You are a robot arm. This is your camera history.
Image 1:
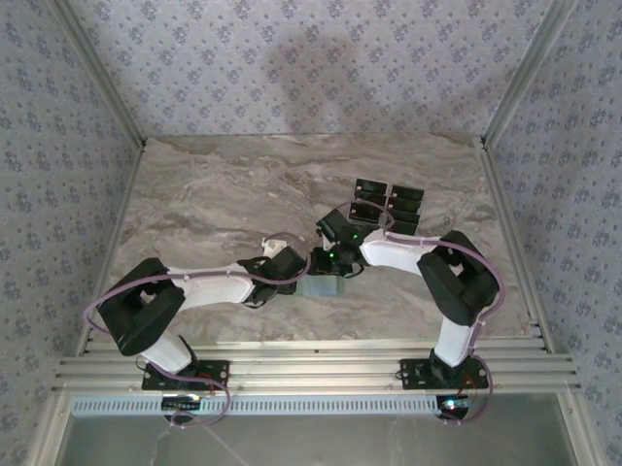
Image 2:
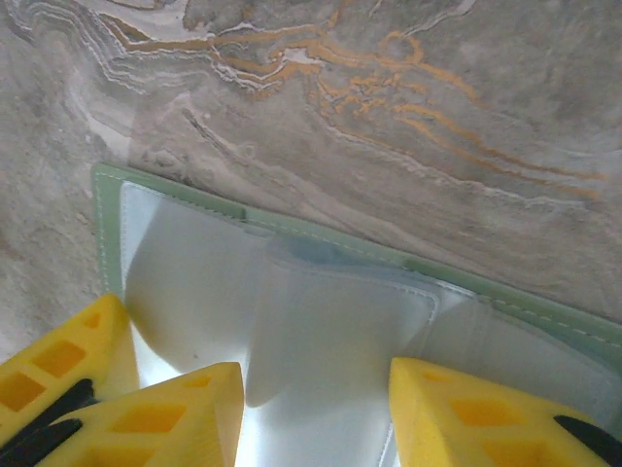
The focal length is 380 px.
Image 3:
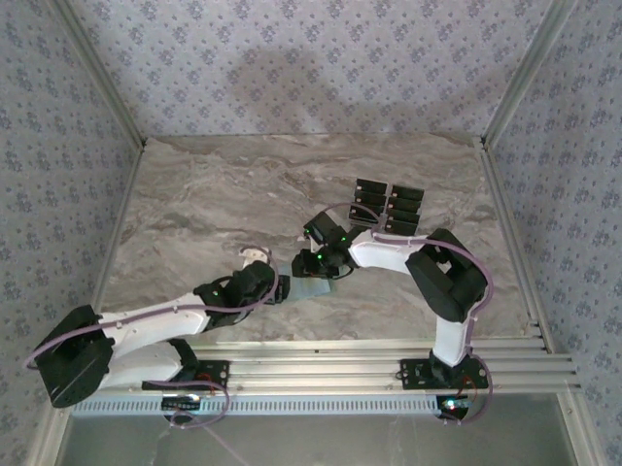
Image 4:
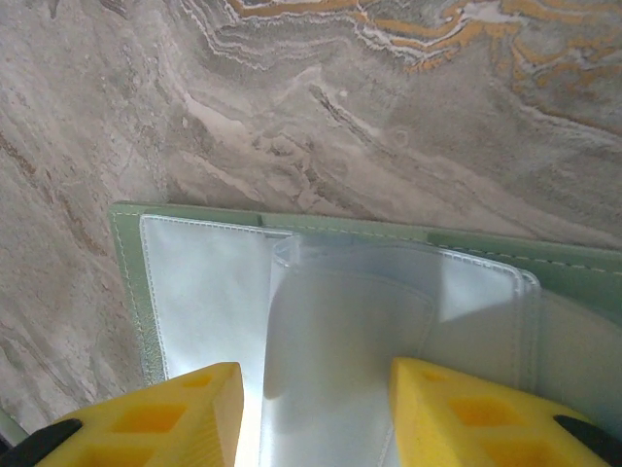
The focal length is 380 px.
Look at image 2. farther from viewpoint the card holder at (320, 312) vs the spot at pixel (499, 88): card holder at (320, 312)
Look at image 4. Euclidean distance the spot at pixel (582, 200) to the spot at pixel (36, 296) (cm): 23.5
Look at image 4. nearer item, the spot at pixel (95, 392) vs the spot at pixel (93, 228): spot at pixel (93, 228)
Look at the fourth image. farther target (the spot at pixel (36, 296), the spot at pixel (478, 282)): spot at pixel (36, 296)
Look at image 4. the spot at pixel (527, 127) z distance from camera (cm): 7.1
